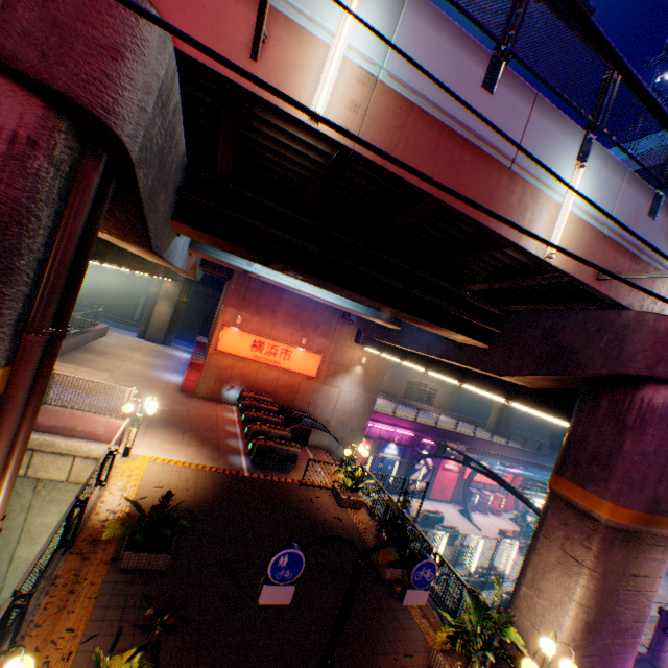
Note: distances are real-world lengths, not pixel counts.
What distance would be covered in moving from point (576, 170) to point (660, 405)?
5.30 meters

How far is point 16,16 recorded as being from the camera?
296 cm

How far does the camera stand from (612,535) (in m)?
7.29

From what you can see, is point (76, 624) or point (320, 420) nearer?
point (76, 624)

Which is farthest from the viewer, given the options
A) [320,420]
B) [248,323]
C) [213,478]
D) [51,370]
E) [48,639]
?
[320,420]

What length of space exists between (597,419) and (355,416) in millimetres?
17554

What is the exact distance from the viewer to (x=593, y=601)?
7.33m

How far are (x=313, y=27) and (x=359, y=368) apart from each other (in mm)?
20594

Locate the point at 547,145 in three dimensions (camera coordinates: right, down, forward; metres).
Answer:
(3.94, -3.48, 6.17)

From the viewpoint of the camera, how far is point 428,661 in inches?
303

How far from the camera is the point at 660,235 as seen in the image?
24.9ft

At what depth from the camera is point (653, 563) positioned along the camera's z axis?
7.97 meters

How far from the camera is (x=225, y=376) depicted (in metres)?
20.9

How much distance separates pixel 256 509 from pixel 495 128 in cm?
1191

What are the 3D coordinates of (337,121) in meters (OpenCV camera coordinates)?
(0.05, -3.09, 4.86)

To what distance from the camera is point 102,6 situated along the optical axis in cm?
317

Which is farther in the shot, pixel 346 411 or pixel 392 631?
pixel 346 411

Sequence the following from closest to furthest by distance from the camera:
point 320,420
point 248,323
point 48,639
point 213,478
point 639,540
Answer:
point 48,639
point 639,540
point 213,478
point 248,323
point 320,420

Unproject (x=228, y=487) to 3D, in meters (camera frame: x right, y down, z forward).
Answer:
(-3.77, 5.48, 11.88)

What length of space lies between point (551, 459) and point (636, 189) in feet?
133

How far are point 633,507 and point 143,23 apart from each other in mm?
11631

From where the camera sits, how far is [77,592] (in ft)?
21.5

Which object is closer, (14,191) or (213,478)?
(14,191)
